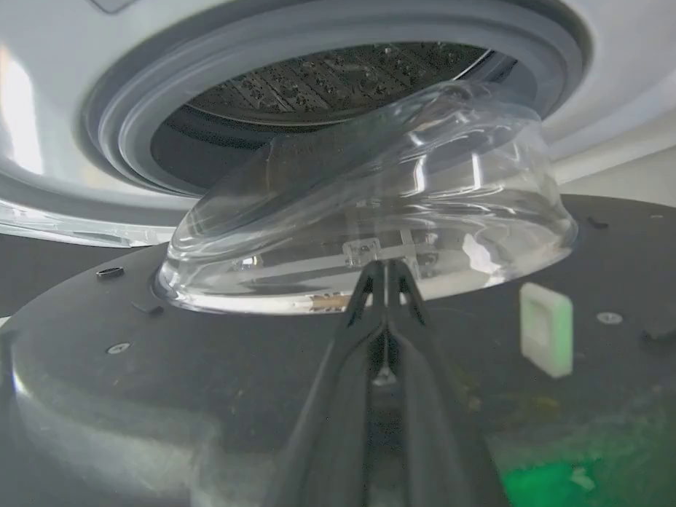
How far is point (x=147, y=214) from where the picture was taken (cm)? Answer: 35.9 cm
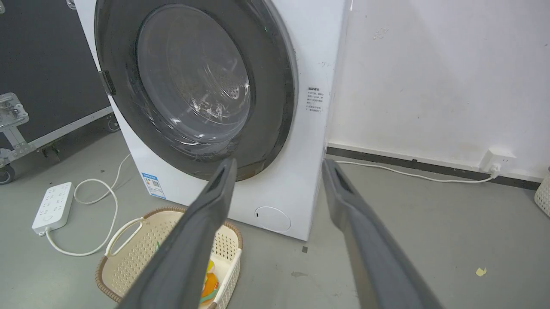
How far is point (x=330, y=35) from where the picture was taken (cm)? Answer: 33.3 cm
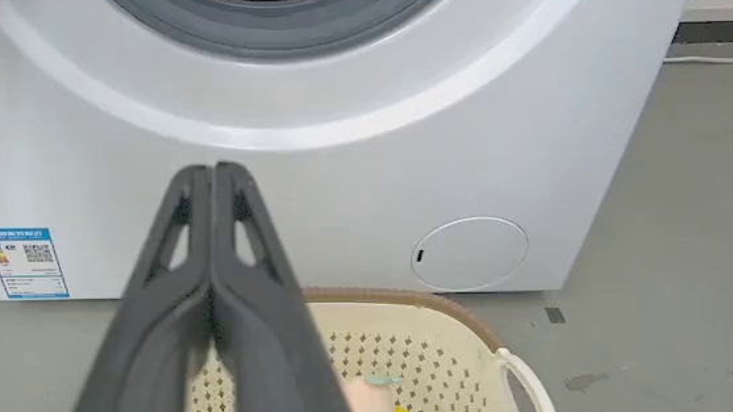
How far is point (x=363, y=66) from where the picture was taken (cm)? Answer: 52.9 cm
